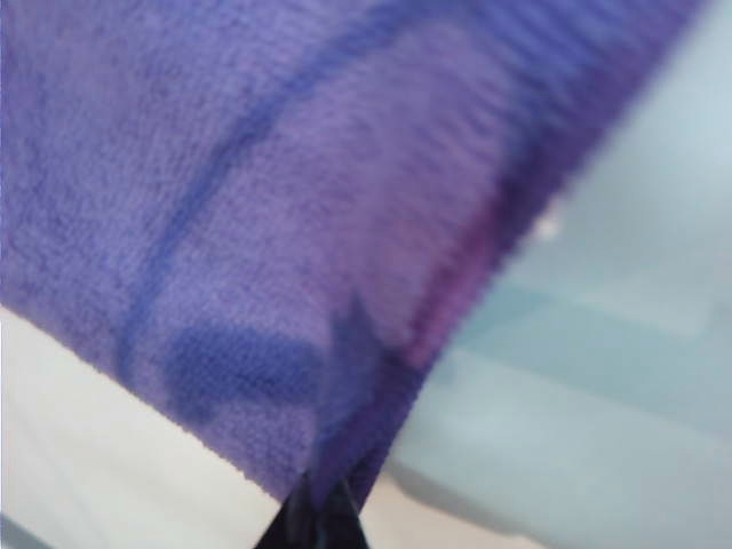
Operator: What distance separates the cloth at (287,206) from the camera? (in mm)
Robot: 89 mm.
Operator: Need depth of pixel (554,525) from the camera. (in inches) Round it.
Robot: 4 in.
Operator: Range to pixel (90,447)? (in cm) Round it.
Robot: 16 cm.
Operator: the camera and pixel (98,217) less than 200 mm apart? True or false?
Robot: True.
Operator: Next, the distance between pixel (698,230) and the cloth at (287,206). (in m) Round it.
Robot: 0.06 m.
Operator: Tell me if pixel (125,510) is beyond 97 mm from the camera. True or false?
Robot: True.
